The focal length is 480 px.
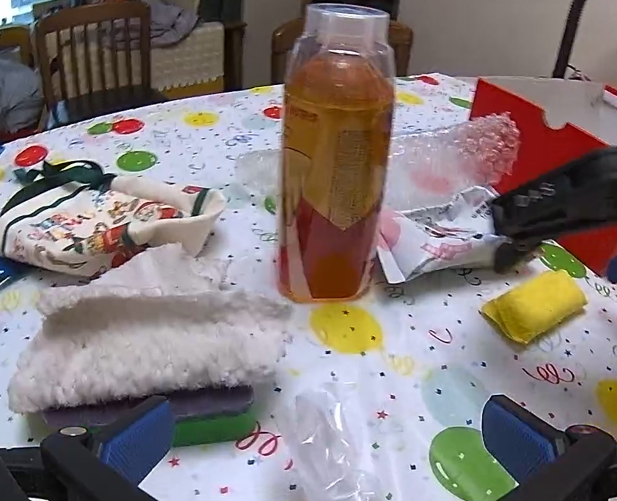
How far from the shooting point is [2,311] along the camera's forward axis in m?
0.289

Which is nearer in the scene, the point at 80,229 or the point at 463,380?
the point at 463,380

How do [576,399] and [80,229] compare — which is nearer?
[576,399]

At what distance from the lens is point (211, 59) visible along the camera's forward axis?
1.889 metres

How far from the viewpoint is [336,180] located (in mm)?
265

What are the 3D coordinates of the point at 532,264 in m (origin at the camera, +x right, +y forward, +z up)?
(0.186, 0.369, -0.010)

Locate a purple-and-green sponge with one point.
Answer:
[205,417]

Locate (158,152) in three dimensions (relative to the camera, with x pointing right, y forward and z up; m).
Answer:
(-0.161, 0.494, 0.107)

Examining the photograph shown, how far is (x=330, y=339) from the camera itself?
0.957ft

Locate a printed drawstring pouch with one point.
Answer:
(104, 231)

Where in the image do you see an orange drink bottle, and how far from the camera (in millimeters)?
(335, 166), 260 millimeters

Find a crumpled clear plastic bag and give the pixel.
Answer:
[335, 461]

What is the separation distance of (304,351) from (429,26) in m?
1.163

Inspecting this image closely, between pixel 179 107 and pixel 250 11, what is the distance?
1.661 m

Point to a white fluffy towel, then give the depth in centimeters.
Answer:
[156,339], 22.5 centimeters

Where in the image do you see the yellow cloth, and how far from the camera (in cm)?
(534, 303), 30.0 cm

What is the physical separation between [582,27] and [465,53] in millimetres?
345

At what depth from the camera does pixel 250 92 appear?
0.660 metres

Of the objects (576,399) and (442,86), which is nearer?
(576,399)

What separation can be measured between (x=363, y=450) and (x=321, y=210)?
135 millimetres

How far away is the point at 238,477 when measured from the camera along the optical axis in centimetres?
21.3

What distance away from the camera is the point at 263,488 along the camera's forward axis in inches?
8.23

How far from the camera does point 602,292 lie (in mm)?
346
